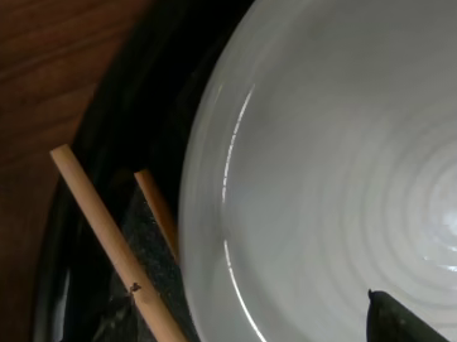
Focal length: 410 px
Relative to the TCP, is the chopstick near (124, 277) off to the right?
no

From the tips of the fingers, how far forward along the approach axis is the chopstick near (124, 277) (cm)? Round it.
about 1 centimeter

